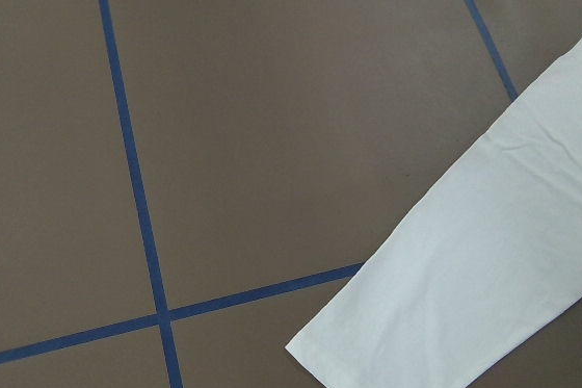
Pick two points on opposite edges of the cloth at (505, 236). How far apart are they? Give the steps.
Physical size ≈ 16.7 cm
Edges: (443, 176), (573, 302)
Size in the image = √((573 − 443)² + (302 − 176)²) = 181 px
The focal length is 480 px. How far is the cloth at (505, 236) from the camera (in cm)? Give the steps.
Distance from the camera = focal length × physical size ÷ size in the image = 480 × 16.7 ÷ 181 = 44.3 cm
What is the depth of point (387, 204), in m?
0.466
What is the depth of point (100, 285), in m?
0.427
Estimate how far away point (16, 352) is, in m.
0.407
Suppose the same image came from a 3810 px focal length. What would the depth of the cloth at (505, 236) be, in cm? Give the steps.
Distance from the camera = focal length × physical size ÷ size in the image = 3810 × 16.7 ÷ 181 = 351.5 cm
